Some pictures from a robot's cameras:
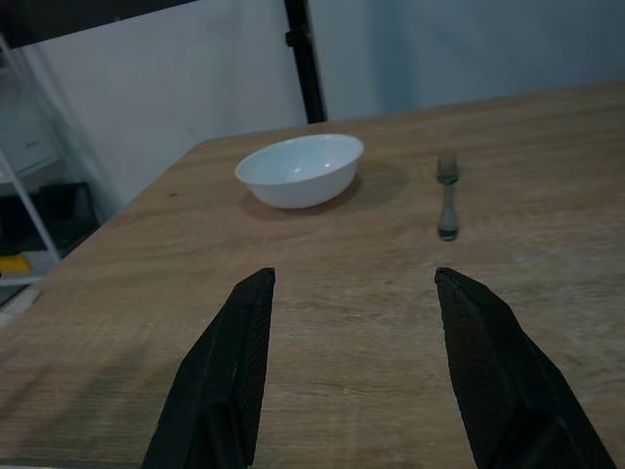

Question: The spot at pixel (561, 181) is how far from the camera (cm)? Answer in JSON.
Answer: {"estimate_cm": 38.2}

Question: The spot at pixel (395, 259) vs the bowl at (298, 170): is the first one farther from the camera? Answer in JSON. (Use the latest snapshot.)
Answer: {"estimate": false}

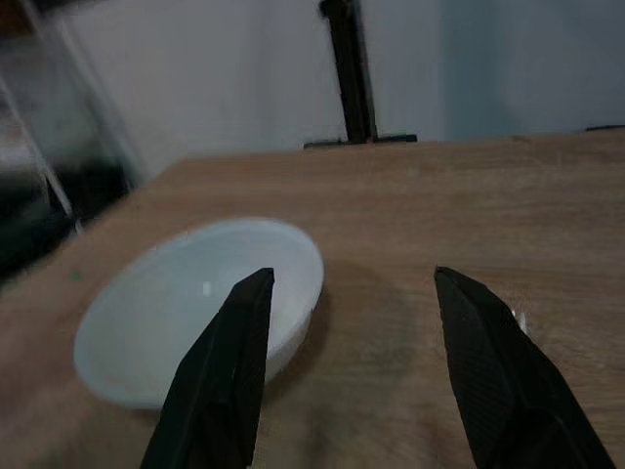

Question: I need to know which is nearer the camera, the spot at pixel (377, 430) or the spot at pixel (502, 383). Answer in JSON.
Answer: {"estimate": "spot at pixel (502, 383)"}

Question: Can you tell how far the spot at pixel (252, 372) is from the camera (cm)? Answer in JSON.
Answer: {"estimate_cm": 7.8}

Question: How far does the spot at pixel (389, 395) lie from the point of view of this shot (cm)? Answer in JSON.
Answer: {"estimate_cm": 19.5}

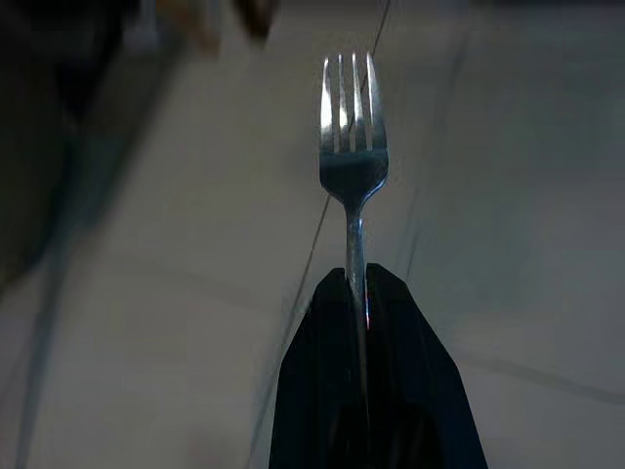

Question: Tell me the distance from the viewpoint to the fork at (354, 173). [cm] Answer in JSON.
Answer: {"estimate_cm": 12.7}

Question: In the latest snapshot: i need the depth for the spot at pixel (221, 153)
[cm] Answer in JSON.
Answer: {"estimate_cm": 87.4}

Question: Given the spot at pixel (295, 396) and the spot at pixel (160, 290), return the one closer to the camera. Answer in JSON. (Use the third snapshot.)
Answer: {"estimate": "spot at pixel (295, 396)"}

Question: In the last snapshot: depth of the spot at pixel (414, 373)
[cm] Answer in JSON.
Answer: {"estimate_cm": 7.0}

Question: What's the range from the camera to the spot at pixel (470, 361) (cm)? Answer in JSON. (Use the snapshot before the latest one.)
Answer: {"estimate_cm": 8.3}

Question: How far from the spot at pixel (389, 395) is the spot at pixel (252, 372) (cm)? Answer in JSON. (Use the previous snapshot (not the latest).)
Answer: {"estimate_cm": 13.8}

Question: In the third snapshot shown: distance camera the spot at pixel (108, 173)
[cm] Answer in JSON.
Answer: {"estimate_cm": 93.2}

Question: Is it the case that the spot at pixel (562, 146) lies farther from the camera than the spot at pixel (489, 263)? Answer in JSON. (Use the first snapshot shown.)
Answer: {"estimate": true}

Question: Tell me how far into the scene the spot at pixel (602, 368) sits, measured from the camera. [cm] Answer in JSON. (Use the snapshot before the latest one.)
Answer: {"estimate_cm": 18.4}

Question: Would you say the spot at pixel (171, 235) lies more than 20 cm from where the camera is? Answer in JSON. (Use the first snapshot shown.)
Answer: {"estimate": true}

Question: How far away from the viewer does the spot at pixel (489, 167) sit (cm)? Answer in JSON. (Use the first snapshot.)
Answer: {"estimate_cm": 44.2}

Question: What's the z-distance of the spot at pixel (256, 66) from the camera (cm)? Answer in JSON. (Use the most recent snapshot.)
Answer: {"estimate_cm": 95.3}

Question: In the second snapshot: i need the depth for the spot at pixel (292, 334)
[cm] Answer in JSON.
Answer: {"estimate_cm": 19.0}

